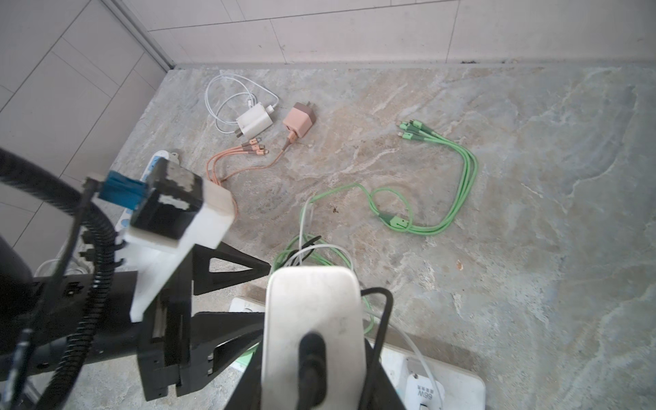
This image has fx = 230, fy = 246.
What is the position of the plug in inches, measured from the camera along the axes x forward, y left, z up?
(3.0, 0.1, -1.0)
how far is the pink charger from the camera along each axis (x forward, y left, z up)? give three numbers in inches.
(15.9, 1.1, 6.3)
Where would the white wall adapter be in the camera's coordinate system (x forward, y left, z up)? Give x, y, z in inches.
(17.2, 4.7, 6.9)
